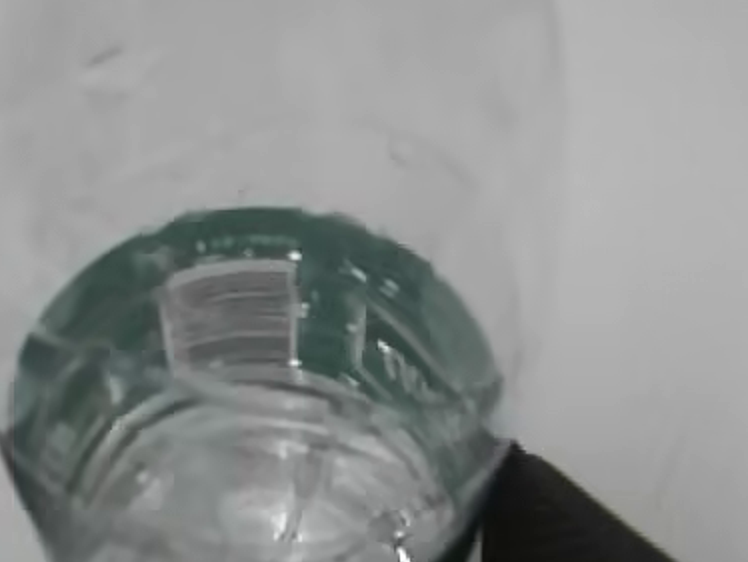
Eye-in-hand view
Input: Tool tip moves 80 millimetres along its heading. Still short of the bottle seen at <249, 131> afterwards?
Output: Yes.
Input: Please report the left/right offset of the bottle seen at <249, 131> from the gripper. Give it in mm.
Output: right: 8
